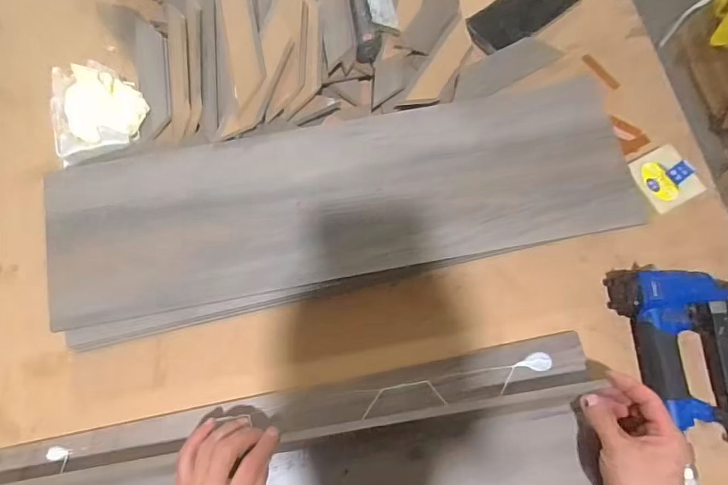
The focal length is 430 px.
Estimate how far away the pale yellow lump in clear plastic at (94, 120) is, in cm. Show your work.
Opposite edges: (71, 63), (71, 165)
Actual size: about 12.9 cm
Size in pixels = 165 - 63 = 102 px
Distance from the camera = focal length * actual size / size in pixels = 430 * 12.9 / 102 = 54.4 cm
